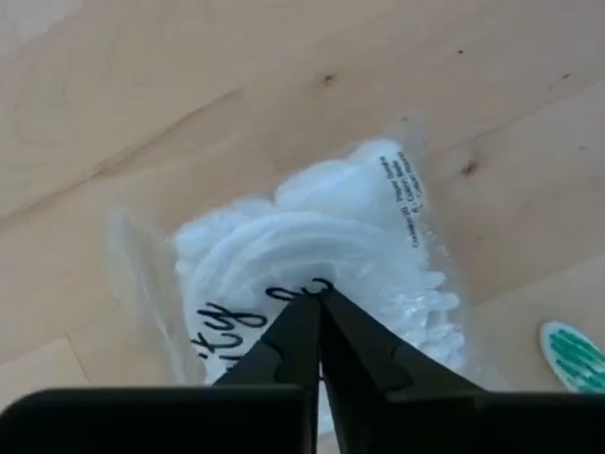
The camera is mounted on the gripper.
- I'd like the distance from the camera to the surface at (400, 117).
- 4.9 inches.
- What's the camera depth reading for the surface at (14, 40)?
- 5.1 inches.
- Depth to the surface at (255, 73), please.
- 5.0 inches.
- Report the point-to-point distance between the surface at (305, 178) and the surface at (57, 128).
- 3.4 inches.
